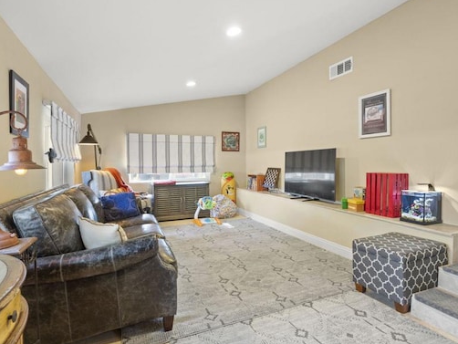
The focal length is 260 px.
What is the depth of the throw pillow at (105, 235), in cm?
182.6
